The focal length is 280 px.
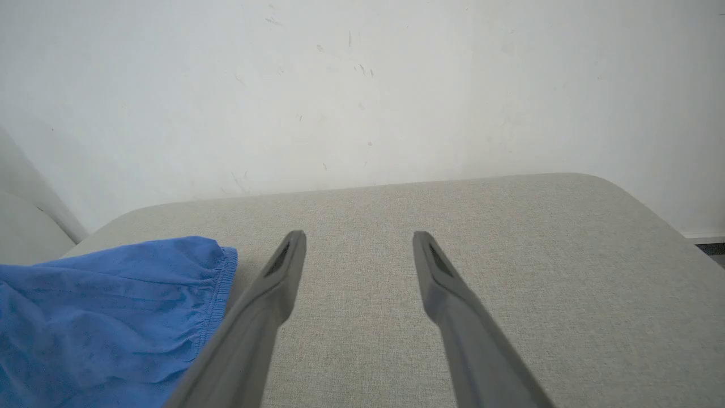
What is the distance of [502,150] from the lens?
61.8cm

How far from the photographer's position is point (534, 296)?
281mm

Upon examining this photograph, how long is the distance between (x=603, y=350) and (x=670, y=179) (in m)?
0.64

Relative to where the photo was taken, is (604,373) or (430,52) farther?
(430,52)

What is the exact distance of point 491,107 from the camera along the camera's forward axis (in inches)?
22.47

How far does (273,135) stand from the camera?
679mm

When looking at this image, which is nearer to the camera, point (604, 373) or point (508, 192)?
point (604, 373)

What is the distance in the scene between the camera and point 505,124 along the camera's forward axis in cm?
58.6

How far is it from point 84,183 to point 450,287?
4.045ft

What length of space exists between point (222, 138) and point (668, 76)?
37.93 inches

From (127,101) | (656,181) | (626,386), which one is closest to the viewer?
(626,386)

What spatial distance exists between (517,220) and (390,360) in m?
0.26

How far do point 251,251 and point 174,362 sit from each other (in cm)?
18.4

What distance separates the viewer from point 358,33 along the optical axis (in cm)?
52.9

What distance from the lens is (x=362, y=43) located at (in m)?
0.54

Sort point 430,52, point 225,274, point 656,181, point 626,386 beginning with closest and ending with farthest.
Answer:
point 626,386
point 225,274
point 430,52
point 656,181

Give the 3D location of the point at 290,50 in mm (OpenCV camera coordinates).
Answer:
(-148, -355, 563)

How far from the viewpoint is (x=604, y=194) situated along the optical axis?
0.43 m

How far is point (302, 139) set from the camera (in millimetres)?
675

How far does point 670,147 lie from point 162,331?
936 mm

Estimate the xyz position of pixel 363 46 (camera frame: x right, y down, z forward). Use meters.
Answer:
(0.000, -0.349, 0.541)

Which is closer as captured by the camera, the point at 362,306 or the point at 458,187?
the point at 362,306

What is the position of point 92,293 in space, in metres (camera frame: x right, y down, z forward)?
(-0.253, 0.064, 0.248)
